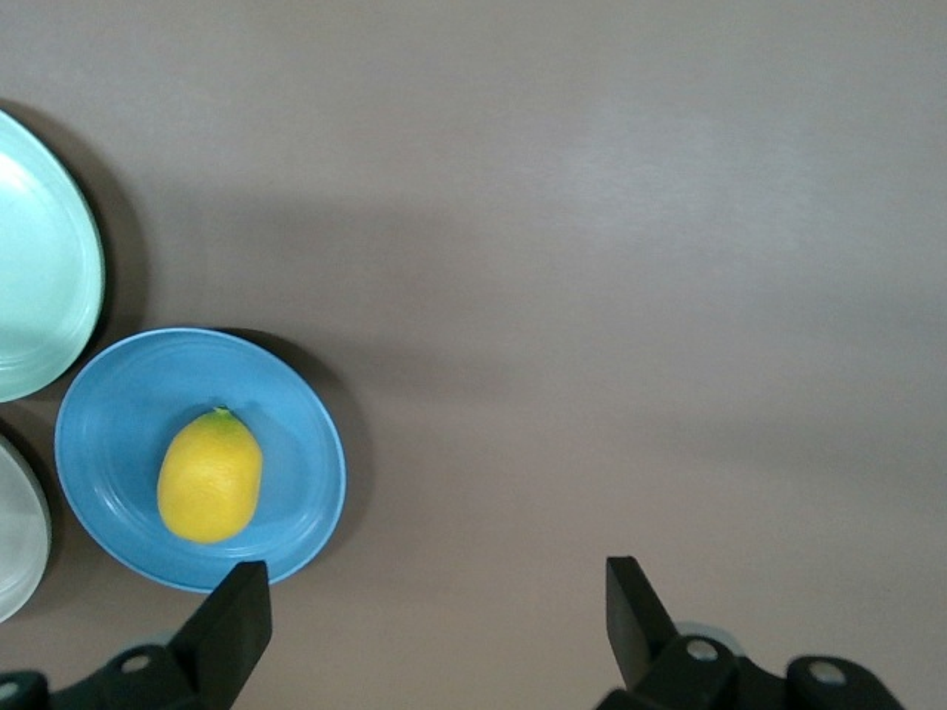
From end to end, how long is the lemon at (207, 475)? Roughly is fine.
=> 9 cm.
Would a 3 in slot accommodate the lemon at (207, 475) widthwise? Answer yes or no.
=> Yes.
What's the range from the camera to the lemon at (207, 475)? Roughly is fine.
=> 35 cm.
